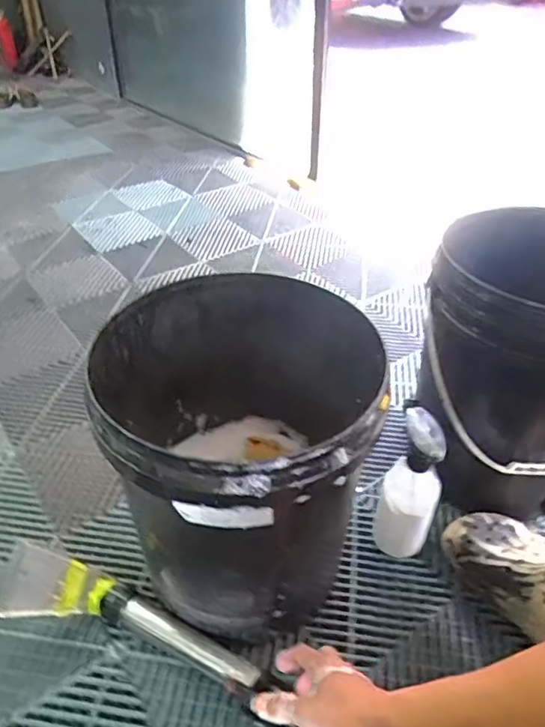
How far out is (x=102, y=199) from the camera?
1667mm

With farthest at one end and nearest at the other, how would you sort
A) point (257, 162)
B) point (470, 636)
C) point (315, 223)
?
1. point (257, 162)
2. point (315, 223)
3. point (470, 636)

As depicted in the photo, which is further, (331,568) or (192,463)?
(331,568)

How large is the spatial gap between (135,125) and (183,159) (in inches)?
16.05

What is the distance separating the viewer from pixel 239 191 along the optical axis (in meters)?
1.713

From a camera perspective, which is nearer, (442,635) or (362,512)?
(442,635)

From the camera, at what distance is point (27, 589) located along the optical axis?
0.663m

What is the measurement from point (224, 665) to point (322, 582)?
0.564ft

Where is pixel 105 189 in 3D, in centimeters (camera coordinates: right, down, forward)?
(-51.7, -53.8, 172.0)

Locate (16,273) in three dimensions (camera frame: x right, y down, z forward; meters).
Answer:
(-0.623, -0.218, 1.349)

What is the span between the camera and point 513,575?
0.679m

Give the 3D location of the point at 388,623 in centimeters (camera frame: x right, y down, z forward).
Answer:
(14.9, 33.2, 70.7)

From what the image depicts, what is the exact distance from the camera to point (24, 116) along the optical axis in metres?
2.404

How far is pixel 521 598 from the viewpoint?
0.667 meters

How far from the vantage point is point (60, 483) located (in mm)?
861

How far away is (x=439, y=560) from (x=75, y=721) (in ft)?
1.681

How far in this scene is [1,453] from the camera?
0.909 metres

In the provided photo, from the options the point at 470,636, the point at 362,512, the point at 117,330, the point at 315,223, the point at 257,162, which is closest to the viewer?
the point at 117,330

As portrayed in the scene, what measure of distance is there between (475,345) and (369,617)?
0.371m

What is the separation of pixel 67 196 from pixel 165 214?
0.331 meters

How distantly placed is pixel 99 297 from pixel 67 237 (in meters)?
0.340

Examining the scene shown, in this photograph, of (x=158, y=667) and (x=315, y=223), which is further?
(x=315, y=223)

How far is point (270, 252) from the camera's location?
145.9 cm
